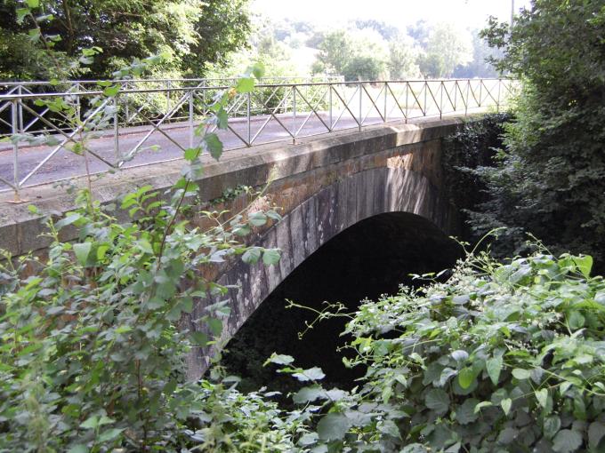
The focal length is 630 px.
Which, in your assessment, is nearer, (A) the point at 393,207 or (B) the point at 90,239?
(B) the point at 90,239

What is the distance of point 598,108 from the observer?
8.76m

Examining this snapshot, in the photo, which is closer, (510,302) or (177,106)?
(510,302)

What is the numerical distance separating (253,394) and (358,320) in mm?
753

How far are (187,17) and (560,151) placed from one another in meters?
9.00

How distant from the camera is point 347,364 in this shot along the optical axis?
2634 mm

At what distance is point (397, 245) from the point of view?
12228 millimetres

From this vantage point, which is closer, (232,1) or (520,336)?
(520,336)

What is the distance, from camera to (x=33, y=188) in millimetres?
4104

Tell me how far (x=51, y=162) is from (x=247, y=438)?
15.1 feet

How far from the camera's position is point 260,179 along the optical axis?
18.4 ft

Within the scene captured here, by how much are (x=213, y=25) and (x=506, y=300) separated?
1505 cm

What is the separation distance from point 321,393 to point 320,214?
4690 millimetres

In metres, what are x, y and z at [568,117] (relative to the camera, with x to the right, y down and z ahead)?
(3.81, -1.56, 8.95)

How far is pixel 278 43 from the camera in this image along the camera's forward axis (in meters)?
50.6

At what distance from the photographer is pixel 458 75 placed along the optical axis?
3122 inches

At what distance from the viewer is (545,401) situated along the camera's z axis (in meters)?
1.91

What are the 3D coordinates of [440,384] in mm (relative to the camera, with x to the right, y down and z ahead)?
(484, 553, 2199)

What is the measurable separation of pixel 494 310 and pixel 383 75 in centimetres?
4755

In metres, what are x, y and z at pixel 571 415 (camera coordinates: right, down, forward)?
(0.87, 0.61, 2.03)

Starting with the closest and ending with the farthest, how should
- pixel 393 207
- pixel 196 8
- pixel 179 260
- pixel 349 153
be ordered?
pixel 179 260 < pixel 349 153 < pixel 393 207 < pixel 196 8

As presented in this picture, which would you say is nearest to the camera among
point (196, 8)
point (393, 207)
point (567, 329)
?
point (567, 329)

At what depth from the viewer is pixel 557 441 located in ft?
6.36
